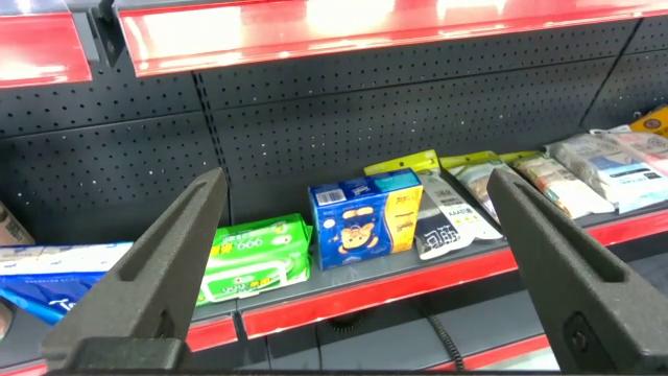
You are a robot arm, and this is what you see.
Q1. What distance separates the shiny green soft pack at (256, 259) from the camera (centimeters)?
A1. 45.9 cm

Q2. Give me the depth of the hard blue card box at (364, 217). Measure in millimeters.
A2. 492 mm

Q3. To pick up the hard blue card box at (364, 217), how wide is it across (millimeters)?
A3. 156 mm

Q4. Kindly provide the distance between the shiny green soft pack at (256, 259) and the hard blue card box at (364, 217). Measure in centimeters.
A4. 16.2 cm

